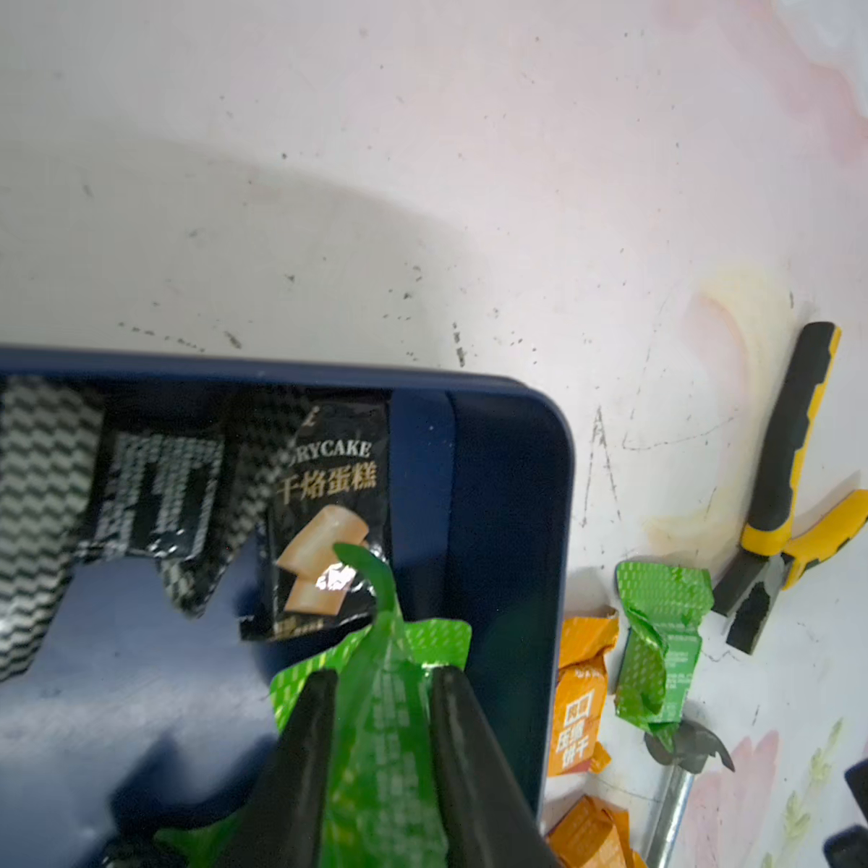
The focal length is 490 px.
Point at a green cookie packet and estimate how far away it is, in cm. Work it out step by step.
Pixel: (665, 594)
Edge pixels: (664, 743), (665, 565)
Span in pixels = √((665 − 664)² + (743 − 565)²) = 178 px
True span ≈ 8.6 cm
Depth = focal length × true span ÷ span in pixels = 490 × 8.6 ÷ 178 = 23.7 cm
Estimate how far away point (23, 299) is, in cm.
12.0
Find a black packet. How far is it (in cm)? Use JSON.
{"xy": [328, 508], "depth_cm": 14.4}
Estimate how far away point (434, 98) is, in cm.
16.0
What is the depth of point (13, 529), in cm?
10.4
